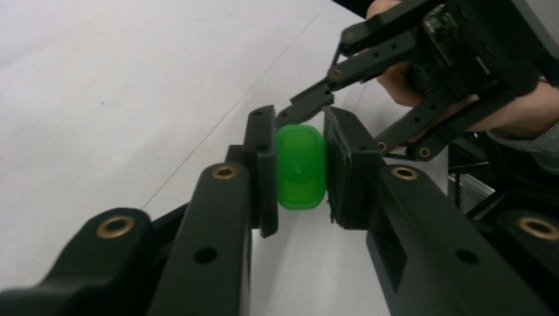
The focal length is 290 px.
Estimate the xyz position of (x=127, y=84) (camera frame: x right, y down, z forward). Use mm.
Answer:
(-111, -54, 207)

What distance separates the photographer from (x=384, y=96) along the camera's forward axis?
312 mm

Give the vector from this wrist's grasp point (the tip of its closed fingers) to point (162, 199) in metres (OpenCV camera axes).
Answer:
(-0.074, 0.029, 0.061)

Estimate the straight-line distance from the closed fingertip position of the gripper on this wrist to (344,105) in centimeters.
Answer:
18.9

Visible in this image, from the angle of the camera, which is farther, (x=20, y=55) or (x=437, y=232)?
(x=20, y=55)

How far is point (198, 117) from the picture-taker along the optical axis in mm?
212

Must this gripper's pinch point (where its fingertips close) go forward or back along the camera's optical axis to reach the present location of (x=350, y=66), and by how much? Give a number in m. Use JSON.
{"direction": "forward", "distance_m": 0.052}

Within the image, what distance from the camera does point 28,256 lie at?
0.438 ft

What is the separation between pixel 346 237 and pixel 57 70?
22.9 cm

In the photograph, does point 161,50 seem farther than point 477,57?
Yes

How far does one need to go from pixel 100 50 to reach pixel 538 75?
10.99 inches

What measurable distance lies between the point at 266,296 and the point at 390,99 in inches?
9.71

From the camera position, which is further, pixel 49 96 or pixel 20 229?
pixel 49 96

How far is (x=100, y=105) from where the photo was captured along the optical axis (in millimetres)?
191

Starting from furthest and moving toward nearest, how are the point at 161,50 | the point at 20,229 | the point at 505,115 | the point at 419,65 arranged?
the point at 161,50 > the point at 505,115 > the point at 419,65 > the point at 20,229

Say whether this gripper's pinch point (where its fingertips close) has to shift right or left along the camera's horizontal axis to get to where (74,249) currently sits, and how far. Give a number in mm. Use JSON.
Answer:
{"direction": "left", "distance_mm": 44}

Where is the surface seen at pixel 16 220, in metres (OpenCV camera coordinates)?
(-0.130, 0.031, 0.140)

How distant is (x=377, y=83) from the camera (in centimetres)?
32.1

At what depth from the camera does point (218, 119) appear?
0.714ft

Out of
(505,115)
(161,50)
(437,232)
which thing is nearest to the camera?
(437,232)

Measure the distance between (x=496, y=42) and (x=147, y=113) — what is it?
206 mm

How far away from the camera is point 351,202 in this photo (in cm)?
8.8

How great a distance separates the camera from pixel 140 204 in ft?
0.535

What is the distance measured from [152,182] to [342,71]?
0.424ft

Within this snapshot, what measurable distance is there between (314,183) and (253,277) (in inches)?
3.51

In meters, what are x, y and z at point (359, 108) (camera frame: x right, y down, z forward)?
(0.079, -0.050, 0.286)

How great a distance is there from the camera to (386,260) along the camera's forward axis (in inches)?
2.97
